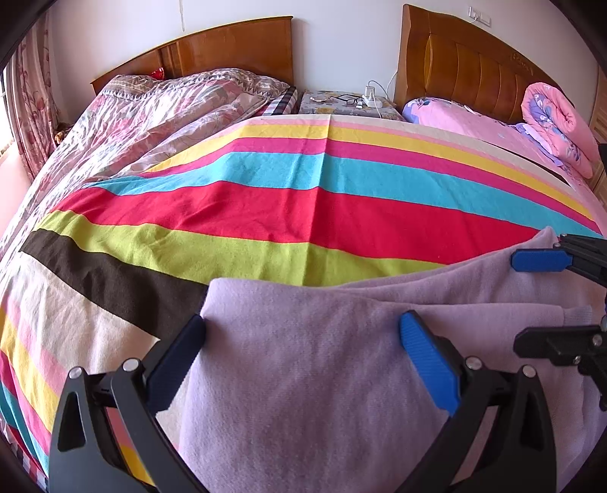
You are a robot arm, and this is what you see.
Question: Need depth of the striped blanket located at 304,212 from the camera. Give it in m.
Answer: 0.185

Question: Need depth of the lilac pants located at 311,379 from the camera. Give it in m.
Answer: 0.086

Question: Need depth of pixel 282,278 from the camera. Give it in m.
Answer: 0.146

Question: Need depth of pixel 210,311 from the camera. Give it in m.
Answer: 0.107

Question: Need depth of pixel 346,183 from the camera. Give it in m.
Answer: 0.211

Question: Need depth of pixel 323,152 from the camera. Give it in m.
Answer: 0.246

